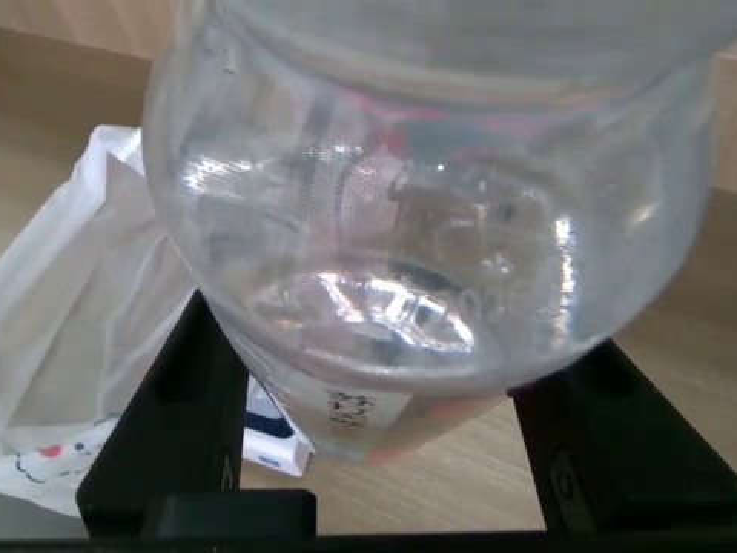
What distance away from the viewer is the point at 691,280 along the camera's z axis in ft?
1.679

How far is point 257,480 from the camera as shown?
40.4 centimetres

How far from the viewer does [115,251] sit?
495 mm

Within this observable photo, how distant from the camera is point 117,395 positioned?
0.433 metres

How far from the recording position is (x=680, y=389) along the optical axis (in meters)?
0.454
